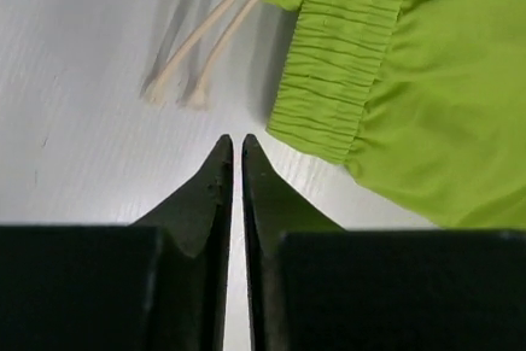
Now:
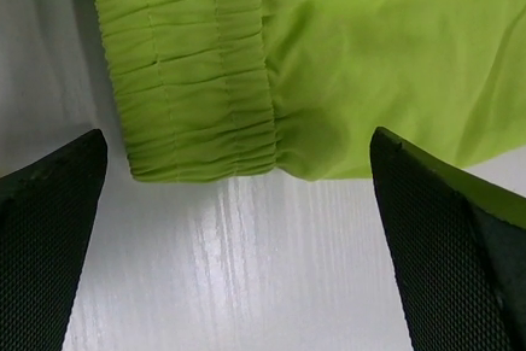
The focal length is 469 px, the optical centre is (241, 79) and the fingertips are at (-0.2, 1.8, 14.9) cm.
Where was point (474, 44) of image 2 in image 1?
[512, 159]
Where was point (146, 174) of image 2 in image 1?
[273, 130]
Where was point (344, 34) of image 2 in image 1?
[418, 109]
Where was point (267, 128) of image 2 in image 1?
[348, 139]
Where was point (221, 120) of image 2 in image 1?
[326, 122]
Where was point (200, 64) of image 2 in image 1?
[329, 88]
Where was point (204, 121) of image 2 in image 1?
[317, 118]
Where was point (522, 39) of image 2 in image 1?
out of view
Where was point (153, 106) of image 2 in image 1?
[295, 98]
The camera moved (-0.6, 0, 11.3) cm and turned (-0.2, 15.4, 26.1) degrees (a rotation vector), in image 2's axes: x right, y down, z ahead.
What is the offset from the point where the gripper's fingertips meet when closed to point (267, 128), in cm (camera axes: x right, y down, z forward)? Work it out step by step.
In image 1: (348, 139)
Lens distortion: too large to triangulate
Estimated depth: about 14.1 cm
Right of the camera = (x - centre x) * depth / focal length = (267 - 241) * 14.1 / 469 = 0.8 cm
Down from the camera = (y - centre y) * depth / focal length = (128 - 79) * 14.1 / 469 = 1.5 cm
From the fingertips = (right, down, depth) - fingertips = (0.8, 1.5, 14.1) - (-0.2, 1.8, 14.9) = (1.0, -0.3, -0.8) cm
Is that point where the fingertips would close? yes
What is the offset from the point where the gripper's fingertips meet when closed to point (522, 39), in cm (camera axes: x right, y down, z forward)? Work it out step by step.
In image 1: out of view, so can't triangulate
Estimated depth: about 21.9 cm
Right of the camera: about 13.3 cm
Down from the camera: about -1.9 cm
From the fingertips = (right, down, depth) - fingertips = (13.3, -1.9, 21.9) - (-0.2, 1.8, 14.9) = (13.5, -3.7, 7.0) cm
Is that point where the fingertips would close? no
